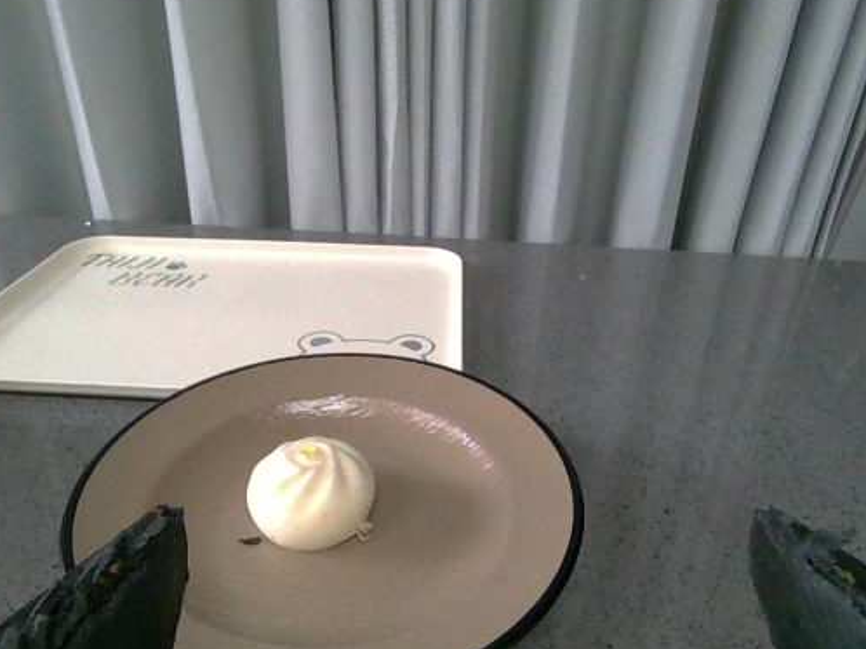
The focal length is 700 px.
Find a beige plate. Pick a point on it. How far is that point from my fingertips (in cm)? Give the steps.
Where the fingertips would meet: at (451, 527), depth: about 10.0 cm
Beige plate: at (364, 623), depth: about 28.3 cm
Ahead = object depth - fingertip depth = 28.3 - 10.0 = 18.3 cm
Right of the fingertips: about -2.1 cm
Down from the fingertips: about 8.0 cm
Straight-line distance = sqrt(ahead^2 + right^2 + down^2) = sqrt(18.3^2 + (-2.1)^2 + 8.0^2) = 20.1 cm
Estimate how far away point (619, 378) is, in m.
0.482
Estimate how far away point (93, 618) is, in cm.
7.4
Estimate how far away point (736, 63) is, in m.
0.618
